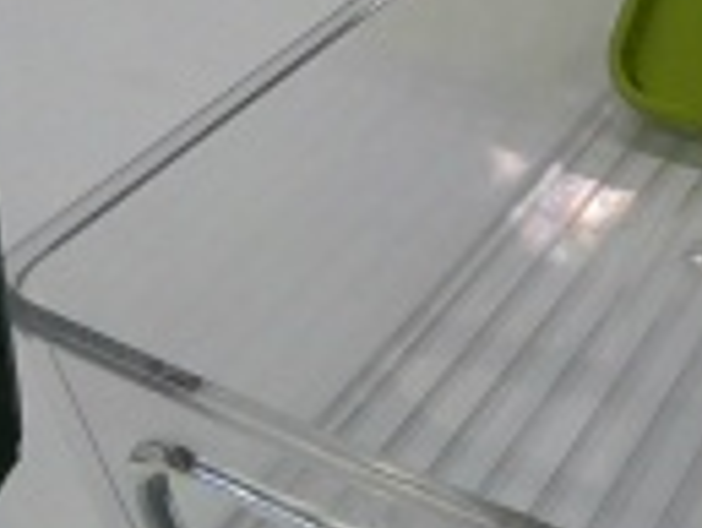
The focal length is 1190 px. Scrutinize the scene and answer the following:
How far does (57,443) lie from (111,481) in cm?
7.2

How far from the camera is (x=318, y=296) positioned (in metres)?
0.215

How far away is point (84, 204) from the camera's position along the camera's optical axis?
16.5cm

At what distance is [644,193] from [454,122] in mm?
53

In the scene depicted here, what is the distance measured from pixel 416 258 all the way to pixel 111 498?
0.093m

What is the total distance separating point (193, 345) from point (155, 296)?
0.59 inches

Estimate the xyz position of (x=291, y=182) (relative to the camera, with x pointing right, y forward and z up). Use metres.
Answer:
(-0.009, 0.198, 0.014)

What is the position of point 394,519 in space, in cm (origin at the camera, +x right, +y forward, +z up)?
(0.5, 12.1, -2.5)

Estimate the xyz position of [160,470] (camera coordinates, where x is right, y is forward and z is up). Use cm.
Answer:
(-2.2, 14.8, -2.4)

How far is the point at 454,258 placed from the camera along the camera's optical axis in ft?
0.832

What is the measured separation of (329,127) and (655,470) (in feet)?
0.267

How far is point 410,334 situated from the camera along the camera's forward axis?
238 mm

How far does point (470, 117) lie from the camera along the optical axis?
0.244m

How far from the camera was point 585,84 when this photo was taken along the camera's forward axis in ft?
0.944

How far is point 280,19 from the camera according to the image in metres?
0.355

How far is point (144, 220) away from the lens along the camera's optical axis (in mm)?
172

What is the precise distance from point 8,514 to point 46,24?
197mm

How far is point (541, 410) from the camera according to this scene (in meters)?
0.218
